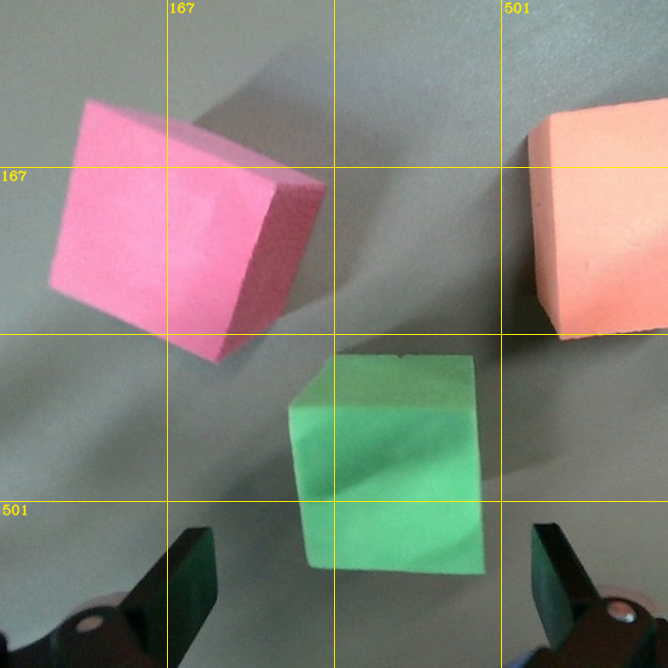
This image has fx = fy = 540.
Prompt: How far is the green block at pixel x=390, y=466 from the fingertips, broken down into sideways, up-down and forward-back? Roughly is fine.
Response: right by 0.00 metres, up by 0.02 metres, forward by 0.01 metres

